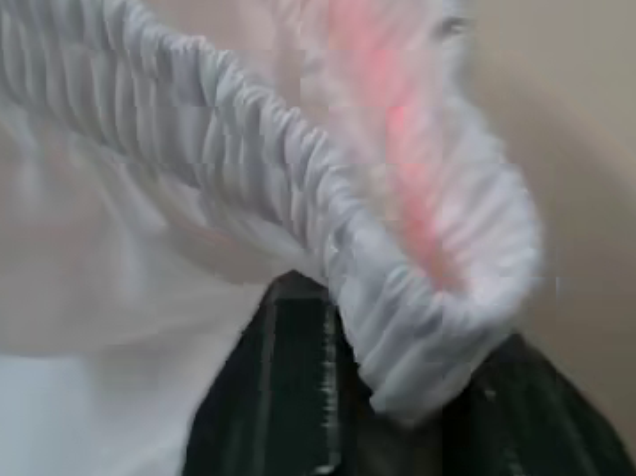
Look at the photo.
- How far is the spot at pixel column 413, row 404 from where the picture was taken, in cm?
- 6.5 cm
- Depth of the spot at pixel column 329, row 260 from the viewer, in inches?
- 2.7 in
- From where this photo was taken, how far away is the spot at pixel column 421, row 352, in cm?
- 6.3 cm
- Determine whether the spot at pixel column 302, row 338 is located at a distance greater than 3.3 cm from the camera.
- yes
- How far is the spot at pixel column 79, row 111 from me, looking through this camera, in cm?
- 8.9 cm
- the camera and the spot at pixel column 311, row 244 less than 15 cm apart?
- yes
